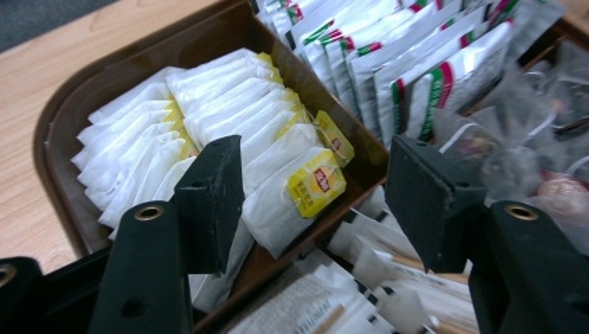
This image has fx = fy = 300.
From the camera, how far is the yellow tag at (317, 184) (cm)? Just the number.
15.9
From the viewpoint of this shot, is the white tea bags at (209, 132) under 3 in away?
no
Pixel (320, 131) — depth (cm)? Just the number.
17.8
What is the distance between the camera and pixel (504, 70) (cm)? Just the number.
16.6
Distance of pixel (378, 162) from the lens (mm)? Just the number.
147
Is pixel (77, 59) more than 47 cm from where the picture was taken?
no
